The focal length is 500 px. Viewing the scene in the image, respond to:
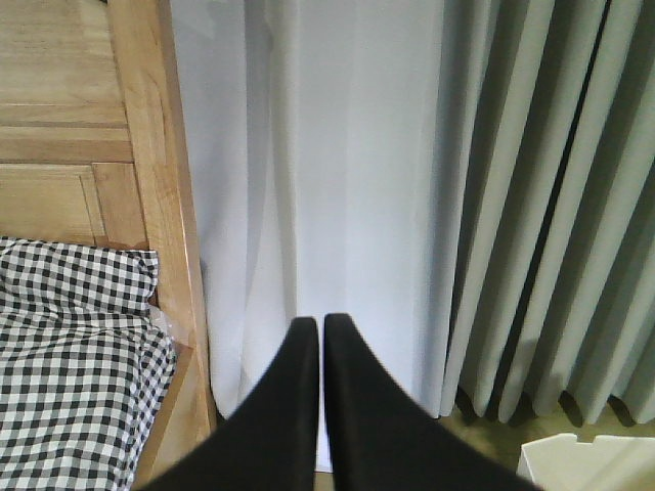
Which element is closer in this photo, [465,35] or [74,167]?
[74,167]

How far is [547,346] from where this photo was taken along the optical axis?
3.843ft

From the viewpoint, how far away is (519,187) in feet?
3.27

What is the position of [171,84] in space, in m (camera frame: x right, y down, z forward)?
(-0.201, -0.193, 0.707)

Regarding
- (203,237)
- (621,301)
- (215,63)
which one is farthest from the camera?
(621,301)

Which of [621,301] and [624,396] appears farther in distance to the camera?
[624,396]

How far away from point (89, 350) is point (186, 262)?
0.20 m

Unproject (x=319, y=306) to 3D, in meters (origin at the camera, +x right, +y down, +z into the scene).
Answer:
(0.007, 0.150, 0.908)

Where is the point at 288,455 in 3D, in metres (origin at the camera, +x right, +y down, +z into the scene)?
(-0.004, 0.030, 0.065)

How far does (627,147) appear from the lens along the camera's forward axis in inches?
36.20

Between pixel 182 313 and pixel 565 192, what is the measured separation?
72.0cm

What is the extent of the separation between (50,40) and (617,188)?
3.190 feet

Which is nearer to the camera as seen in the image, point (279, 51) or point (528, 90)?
point (279, 51)

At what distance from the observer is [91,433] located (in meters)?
0.59

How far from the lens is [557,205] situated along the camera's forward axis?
3.128 ft

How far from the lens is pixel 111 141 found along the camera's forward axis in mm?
729

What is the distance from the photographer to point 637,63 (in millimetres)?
885

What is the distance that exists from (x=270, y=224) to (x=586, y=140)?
57.2 centimetres

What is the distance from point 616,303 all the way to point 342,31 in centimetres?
84.0

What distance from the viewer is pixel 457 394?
130.8cm

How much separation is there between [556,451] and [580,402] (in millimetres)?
666

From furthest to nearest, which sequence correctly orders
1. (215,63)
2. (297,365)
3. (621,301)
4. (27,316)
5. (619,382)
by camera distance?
(619,382) → (621,301) → (215,63) → (27,316) → (297,365)

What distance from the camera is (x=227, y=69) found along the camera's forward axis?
820 millimetres
